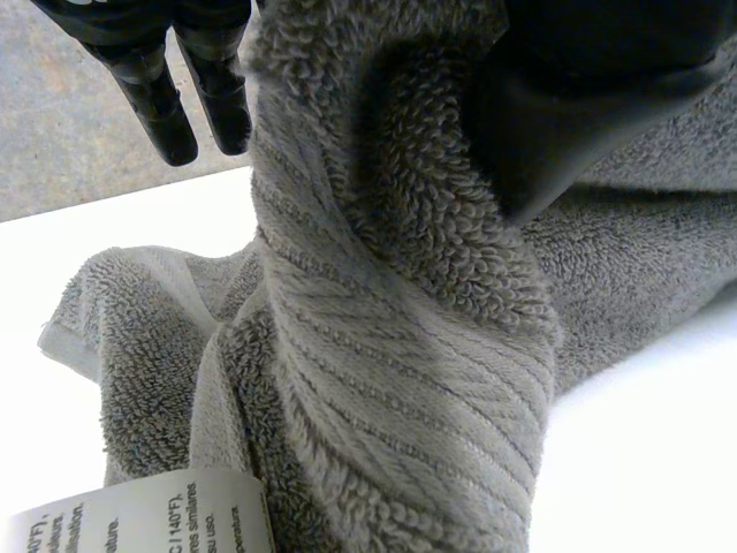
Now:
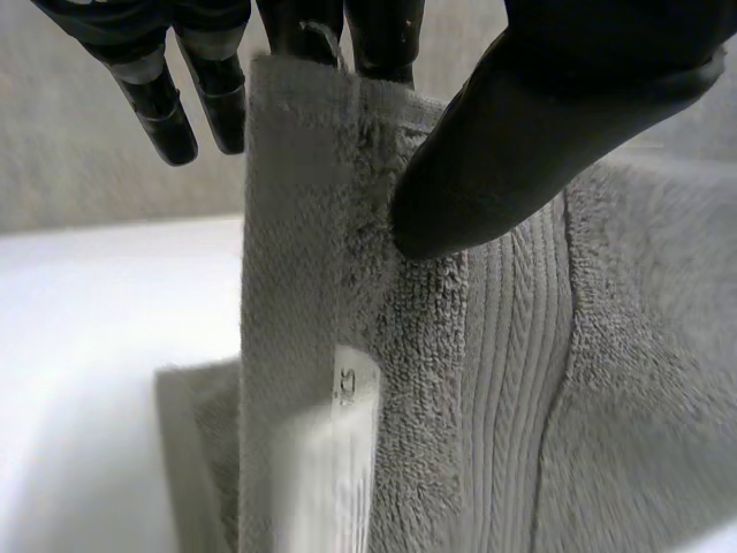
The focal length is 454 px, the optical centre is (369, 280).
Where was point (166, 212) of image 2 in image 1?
[102, 190]
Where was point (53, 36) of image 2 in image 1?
out of view
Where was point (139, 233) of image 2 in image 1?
[72, 215]
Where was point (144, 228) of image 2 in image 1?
[78, 210]
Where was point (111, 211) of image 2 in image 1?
[39, 197]
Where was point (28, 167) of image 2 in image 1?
out of view
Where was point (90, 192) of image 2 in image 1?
[9, 179]
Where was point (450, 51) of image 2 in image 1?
out of view
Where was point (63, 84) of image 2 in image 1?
out of view
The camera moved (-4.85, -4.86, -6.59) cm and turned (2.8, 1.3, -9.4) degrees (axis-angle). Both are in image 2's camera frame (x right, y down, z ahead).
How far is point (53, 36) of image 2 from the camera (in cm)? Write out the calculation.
Match in image 1: out of view, so can't triangulate
Depth by eye ≈ 53.0 cm
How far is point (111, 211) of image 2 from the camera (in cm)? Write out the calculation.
Match in image 1: (39, 197)
Lens distortion: small
Corrected for the turn = (39, 197) rotated by (-2.8, -1.3, 9.4) degrees = (43, 165)
Parallax in x = 43 - 111 = -68 px
Pixels from centre = 43 - 369 = -326 px
Depth = (focal length * move right - pixels from centre * move ahead) / parallax = (454 * (-4.85) - (-326) * (-6.59)) / (-68) = (-2201.9 - 2148.34) / (-68) = -4350.24 / (-68) = 64.0 cm
